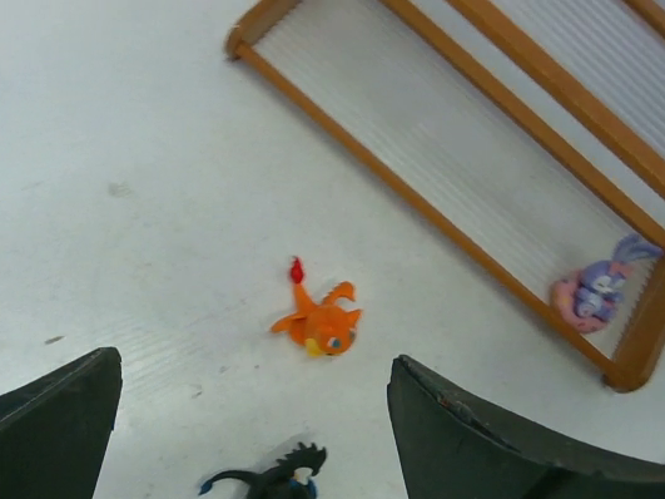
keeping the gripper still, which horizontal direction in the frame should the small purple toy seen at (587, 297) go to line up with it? Left
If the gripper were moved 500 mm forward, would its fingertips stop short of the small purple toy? No
